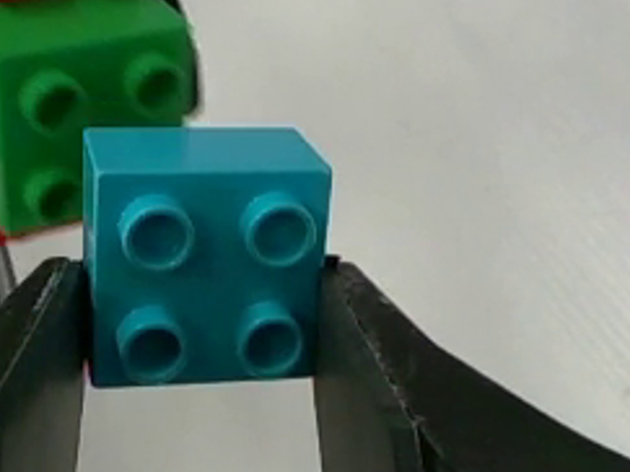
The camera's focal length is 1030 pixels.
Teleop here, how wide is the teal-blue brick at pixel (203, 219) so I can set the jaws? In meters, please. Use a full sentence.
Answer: A grasp on the teal-blue brick at pixel (203, 219) requires a jaw opening of about 0.031 meters.
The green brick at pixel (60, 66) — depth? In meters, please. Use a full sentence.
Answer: The estimated depth of the green brick at pixel (60, 66) from the camera is 0.148 meters.
